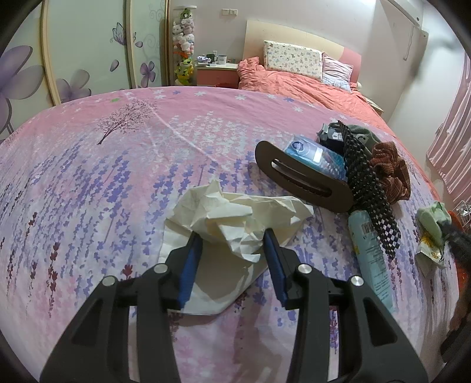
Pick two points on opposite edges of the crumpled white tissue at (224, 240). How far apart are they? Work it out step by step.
True span ~ 7.9 cm
Opposite edges: (178, 200), (262, 273)
Apparent span = sqrt((262 - 178)**2 + (273 - 200)**2) = 111 px
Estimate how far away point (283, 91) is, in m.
1.09
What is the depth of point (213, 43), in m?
1.52
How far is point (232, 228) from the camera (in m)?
0.10
